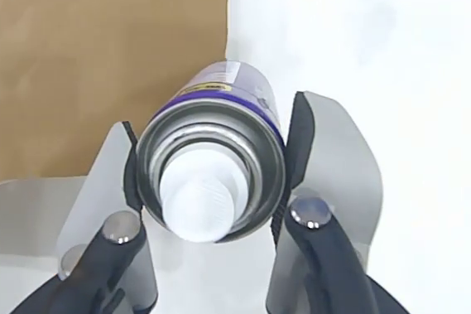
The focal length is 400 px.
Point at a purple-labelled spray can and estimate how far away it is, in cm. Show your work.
Pixel: (223, 105)
Edges: (135, 173), (283, 137)
Span in pixels = √((283 - 135)² + (173 - 137)²) = 152 px
Actual span ≈ 3.9 cm
Distance = focal length × actual span / span in pixels = 400 × 3.9 / 152 = 10.3 cm
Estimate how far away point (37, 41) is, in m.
0.183
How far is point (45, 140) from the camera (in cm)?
18.7
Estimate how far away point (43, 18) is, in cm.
18.4
